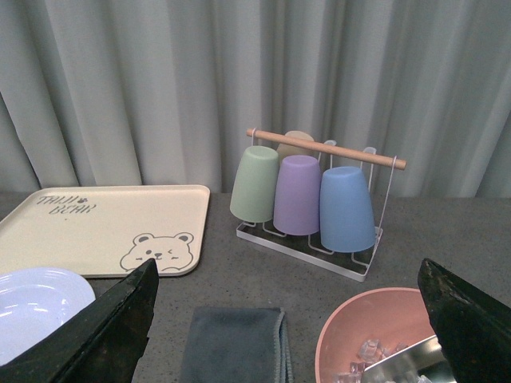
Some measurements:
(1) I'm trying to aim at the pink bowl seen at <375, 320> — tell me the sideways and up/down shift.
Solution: right 0.121 m, down 0.218 m
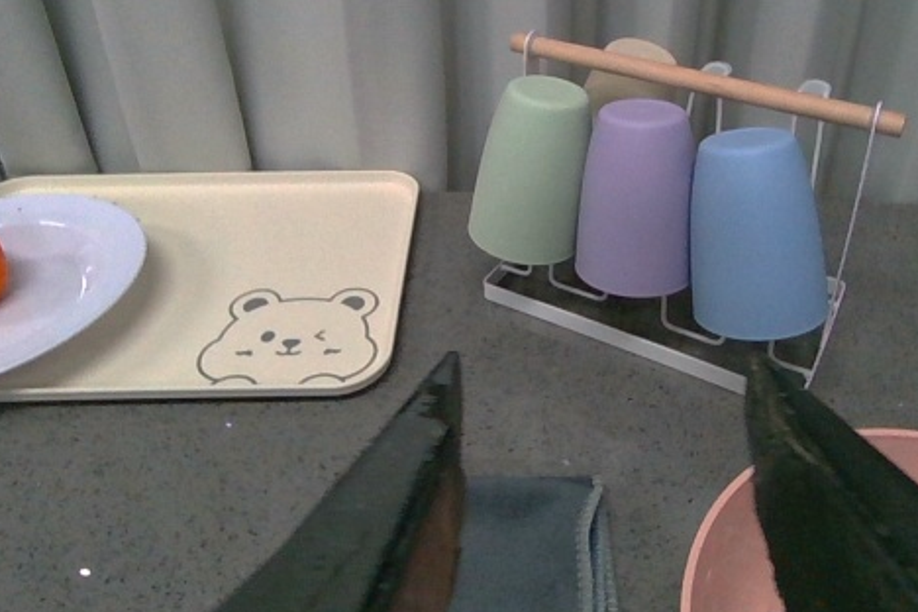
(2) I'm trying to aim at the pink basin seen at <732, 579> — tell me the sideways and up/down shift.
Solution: right 0.075 m, down 0.220 m
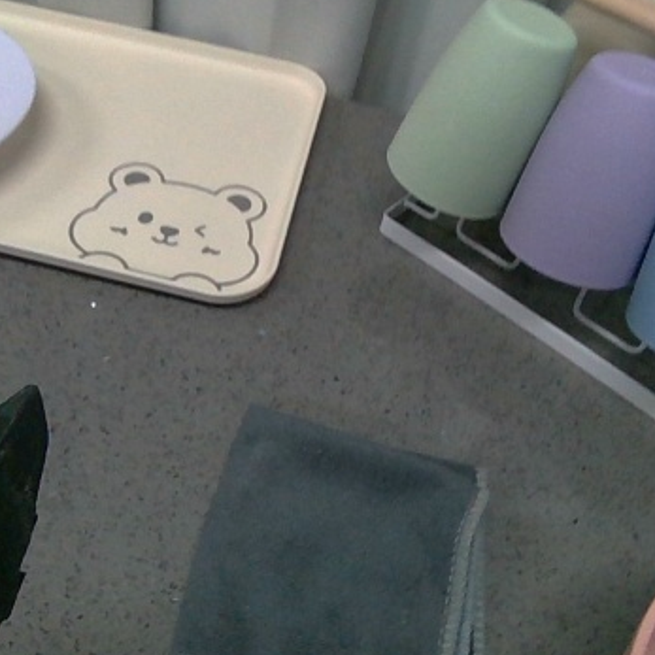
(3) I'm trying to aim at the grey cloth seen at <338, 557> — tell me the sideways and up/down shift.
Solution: right 0.017 m, down 0.212 m
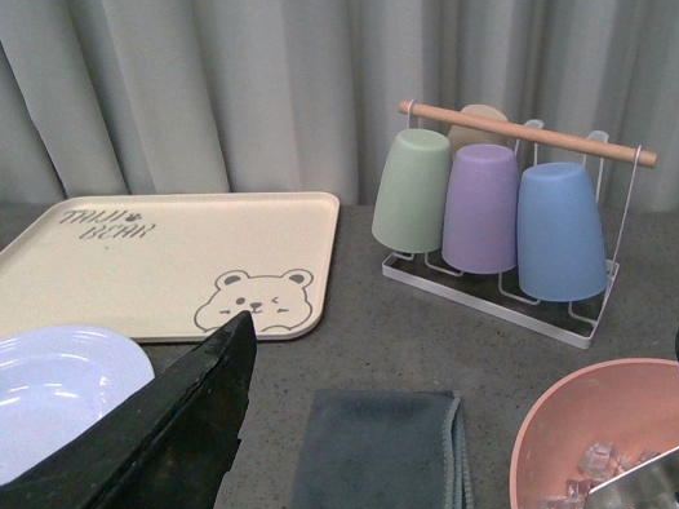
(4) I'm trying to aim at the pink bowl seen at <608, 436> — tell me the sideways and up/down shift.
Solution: right 0.124 m, down 0.237 m
